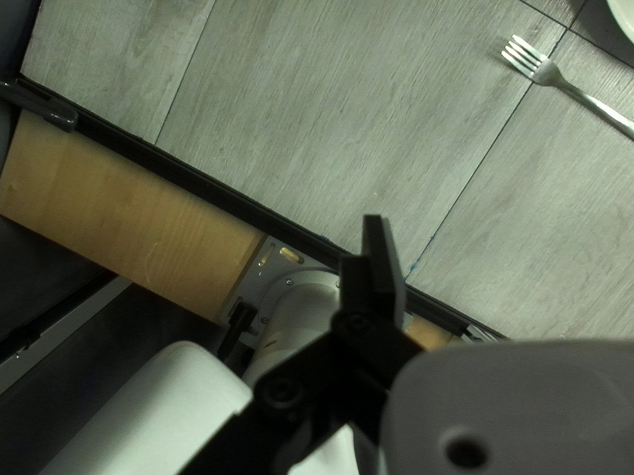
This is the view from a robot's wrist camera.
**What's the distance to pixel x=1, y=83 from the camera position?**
approximately 0.475 m

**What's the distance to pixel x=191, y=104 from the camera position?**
approximately 0.494 m

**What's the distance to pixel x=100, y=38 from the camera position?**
approximately 0.482 m

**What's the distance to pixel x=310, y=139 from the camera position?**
approximately 0.493 m

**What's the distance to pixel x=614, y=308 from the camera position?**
approximately 0.509 m

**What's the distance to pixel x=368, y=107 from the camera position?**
approximately 0.478 m

